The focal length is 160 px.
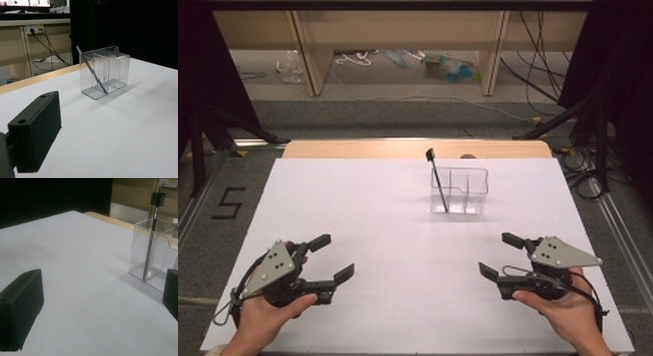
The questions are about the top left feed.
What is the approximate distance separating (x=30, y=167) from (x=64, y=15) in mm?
1672

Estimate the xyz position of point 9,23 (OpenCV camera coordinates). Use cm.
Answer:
(-63.0, -52.5, 135.9)

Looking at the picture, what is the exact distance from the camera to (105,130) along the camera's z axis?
0.295 meters

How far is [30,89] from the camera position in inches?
17.21

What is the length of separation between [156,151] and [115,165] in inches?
2.82

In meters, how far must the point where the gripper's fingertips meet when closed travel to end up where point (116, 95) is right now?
0.297

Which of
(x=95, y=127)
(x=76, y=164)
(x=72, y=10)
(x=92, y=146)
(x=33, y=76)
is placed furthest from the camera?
(x=33, y=76)

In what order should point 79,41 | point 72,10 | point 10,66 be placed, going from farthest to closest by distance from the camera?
point 10,66 > point 79,41 > point 72,10

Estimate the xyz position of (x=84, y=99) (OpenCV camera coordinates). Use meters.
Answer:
(-0.010, 0.026, 0.391)

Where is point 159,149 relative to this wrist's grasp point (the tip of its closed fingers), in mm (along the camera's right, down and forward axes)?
(93, 91, 138)

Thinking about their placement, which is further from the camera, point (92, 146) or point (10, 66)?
point (10, 66)

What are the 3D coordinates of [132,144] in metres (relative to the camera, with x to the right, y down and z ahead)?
(0.072, 0.093, 0.260)

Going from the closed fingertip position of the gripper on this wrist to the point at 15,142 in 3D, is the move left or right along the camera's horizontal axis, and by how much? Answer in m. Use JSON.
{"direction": "left", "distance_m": 0.051}

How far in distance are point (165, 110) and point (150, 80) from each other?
164mm

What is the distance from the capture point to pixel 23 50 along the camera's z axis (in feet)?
5.206

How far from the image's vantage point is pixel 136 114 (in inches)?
13.15

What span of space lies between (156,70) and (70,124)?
1.341 feet

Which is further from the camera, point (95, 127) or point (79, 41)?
point (79, 41)

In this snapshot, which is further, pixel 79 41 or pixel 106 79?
pixel 79 41

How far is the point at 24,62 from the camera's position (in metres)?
1.646

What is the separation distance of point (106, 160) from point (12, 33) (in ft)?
5.017

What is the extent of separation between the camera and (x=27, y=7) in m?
1.745

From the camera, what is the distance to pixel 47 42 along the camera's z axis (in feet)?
5.521

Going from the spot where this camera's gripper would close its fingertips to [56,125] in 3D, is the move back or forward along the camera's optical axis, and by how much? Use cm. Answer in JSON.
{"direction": "back", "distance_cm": 2.2}

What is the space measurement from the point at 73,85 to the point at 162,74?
0.310 m

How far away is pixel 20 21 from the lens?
4.560ft

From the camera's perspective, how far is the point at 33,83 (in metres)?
0.518
